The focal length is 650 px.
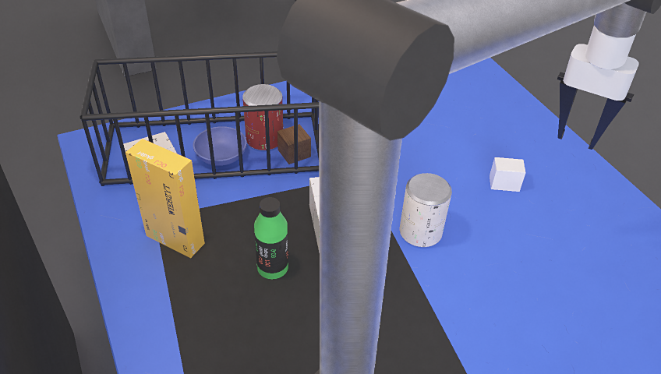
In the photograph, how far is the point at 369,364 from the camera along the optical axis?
0.59 meters

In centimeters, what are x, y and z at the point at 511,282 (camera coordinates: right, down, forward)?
(29.4, 15.5, 105.2)

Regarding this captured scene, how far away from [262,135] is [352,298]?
2.510 ft

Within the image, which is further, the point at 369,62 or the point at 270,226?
the point at 270,226

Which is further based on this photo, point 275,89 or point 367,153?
point 275,89

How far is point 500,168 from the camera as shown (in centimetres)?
117.5

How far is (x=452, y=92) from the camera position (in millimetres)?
1424

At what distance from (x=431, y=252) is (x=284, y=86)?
0.54m

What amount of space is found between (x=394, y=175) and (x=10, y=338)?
0.69 metres

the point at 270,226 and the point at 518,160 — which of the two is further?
the point at 518,160

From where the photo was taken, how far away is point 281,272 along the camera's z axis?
1038 mm

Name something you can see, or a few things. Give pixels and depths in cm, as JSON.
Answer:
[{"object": "bowl", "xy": [220, 146], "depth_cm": 126.4}, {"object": "cube", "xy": [288, 144], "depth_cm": 120.7}, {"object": "block", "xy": [507, 174], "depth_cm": 117.6}, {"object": "can", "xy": [425, 209], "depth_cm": 103.2}]

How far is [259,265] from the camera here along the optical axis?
3.376ft

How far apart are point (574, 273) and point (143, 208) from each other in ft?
2.34

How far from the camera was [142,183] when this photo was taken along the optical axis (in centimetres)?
99.7

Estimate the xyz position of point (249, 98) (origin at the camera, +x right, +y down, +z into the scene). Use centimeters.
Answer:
(-15.1, -16.4, 120.1)

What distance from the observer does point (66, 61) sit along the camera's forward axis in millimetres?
2588

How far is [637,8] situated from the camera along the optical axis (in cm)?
73.9
